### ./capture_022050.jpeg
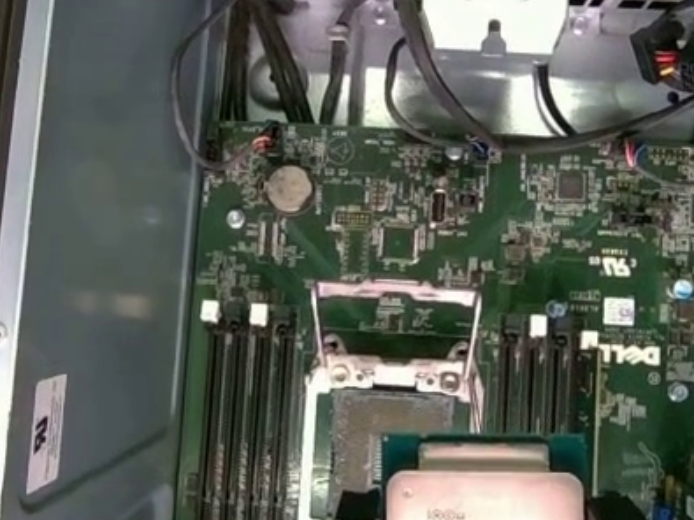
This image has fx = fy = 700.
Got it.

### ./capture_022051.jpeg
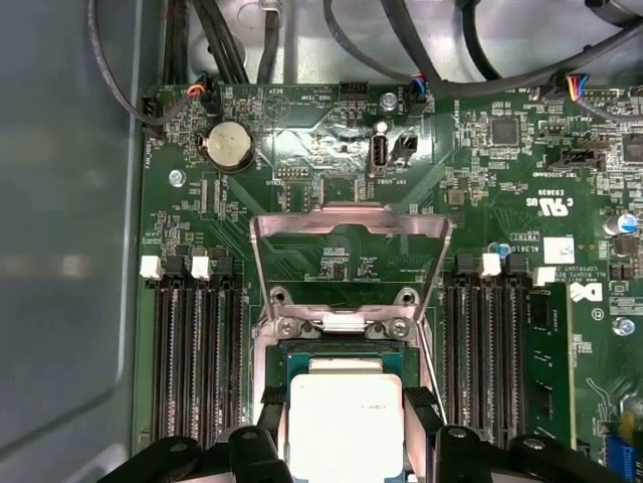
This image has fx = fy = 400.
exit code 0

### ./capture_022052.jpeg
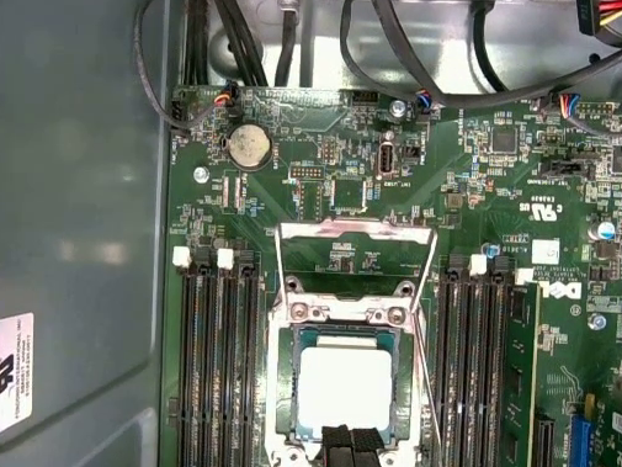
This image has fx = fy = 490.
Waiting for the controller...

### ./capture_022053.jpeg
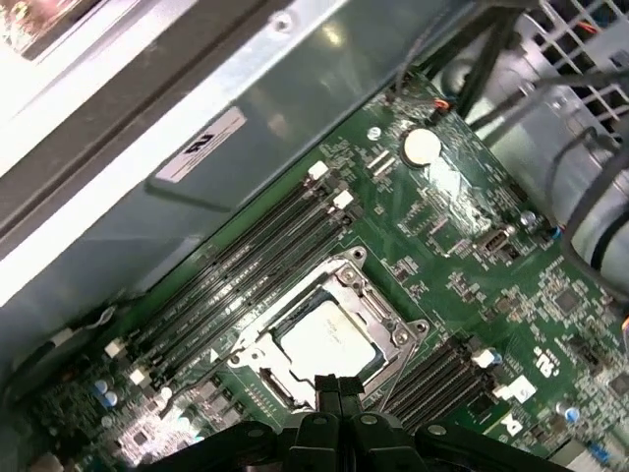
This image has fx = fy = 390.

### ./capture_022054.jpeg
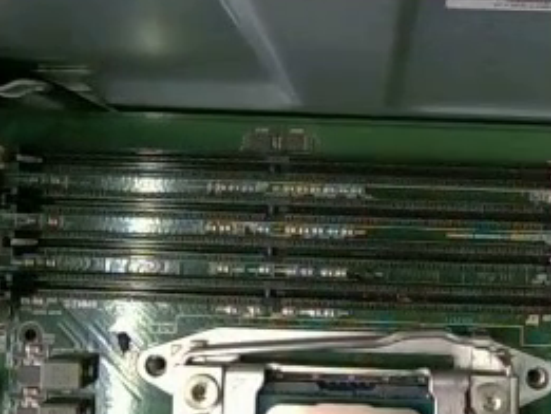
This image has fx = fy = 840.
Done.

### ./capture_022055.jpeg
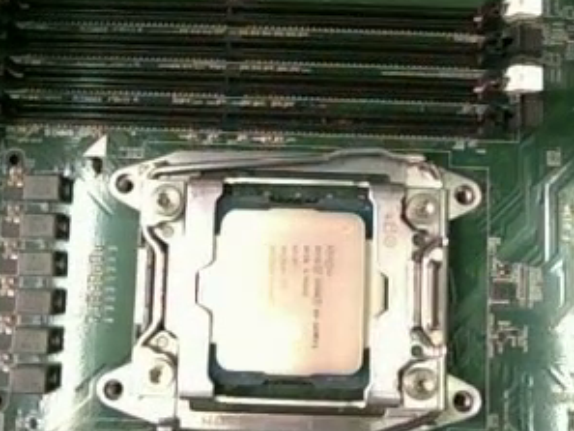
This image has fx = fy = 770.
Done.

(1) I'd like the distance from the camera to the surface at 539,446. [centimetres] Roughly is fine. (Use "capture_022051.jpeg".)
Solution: The depth of the surface at 539,446 is 10 centimeters.
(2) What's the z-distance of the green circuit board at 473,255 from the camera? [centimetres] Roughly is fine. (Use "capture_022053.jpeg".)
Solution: The range from the camera to the green circuit board at 473,255 is 22 centimeters.
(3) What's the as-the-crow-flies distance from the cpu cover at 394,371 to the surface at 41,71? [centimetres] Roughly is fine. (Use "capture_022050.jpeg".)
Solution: The 3D distance between the cpu cover at 394,371 and the surface at 41,71 comes to 18 centimeters.
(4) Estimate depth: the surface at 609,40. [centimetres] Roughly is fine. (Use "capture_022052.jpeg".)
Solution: The surface at 609,40 has a depth from the camera of 22 centimeters.
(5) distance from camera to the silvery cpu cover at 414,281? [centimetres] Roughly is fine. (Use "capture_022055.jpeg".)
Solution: Along the camera's viewing axis, the silvery cpu cover at 414,281 is 20 centimeters out.
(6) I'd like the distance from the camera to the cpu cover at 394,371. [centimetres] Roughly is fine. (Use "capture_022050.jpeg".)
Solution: Seen from the camera, the cpu cover at 394,371 lies at a depth of 29 centimeters.
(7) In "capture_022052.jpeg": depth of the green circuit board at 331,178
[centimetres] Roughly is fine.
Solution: Seen from the camera, the green circuit board at 331,178 lies at a depth of 24 centimeters.
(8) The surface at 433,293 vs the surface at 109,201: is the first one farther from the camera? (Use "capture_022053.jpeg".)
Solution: yep
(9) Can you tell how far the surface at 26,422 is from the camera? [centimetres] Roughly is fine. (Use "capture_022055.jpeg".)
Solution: Looking through the camera, the surface at 26,422 is about 21 centimeters away.
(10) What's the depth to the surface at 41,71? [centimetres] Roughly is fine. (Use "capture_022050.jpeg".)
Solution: The camera is separated from the surface at 41,71 by 16 centimeters.
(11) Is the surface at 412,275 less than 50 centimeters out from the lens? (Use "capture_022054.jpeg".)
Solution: yep
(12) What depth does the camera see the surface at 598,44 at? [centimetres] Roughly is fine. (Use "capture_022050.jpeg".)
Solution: The z-distance from the camera to the surface at 598,44 is 31 centimeters.
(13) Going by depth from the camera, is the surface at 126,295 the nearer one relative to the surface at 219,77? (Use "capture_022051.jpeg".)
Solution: yep
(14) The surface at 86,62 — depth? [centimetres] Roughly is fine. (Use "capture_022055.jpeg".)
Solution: The picture puts the surface at 86,62 at a depth of 22 centimeters.
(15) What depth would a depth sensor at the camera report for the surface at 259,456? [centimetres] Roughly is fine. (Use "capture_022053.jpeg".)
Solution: The distance between the lens and the surface at 259,456 is 10 centimeters.
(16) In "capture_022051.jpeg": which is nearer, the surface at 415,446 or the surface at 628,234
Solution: Of the two, the surface at 415,446 and the surface at 628,234, the one nearest the camera is the surface at 415,446.
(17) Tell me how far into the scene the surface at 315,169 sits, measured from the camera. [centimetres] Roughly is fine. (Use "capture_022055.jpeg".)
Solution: From where the picture was taken, the surface at 315,169 is about 21 centimeters away.
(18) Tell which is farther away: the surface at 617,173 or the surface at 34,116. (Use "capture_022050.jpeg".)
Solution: Comparing the surface at 34,116 and the surface at 617,173, the more distant object is the surface at 617,173.
